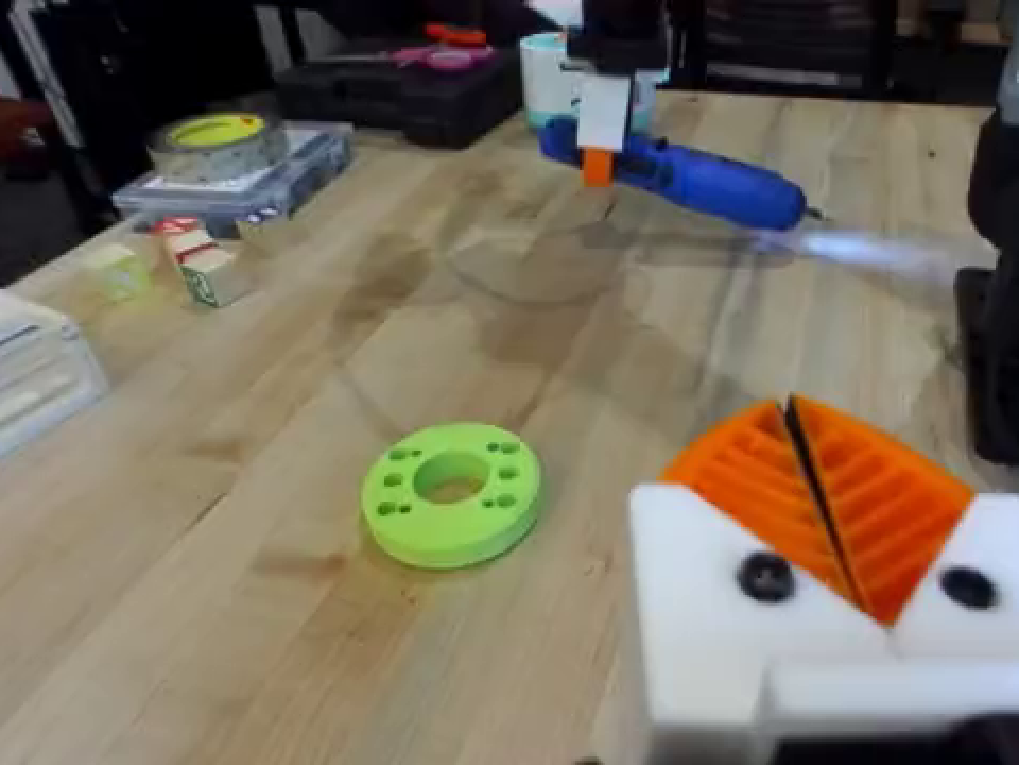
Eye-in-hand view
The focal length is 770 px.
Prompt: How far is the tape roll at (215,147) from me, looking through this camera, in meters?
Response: 0.649 meters

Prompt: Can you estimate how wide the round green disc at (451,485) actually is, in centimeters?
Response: 8.6 centimeters

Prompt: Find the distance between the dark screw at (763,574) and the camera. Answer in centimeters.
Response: 11.0 centimeters

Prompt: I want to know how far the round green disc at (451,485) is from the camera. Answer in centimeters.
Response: 40.1 centimeters

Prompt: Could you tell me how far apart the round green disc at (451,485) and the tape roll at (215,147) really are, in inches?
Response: 16.9 inches

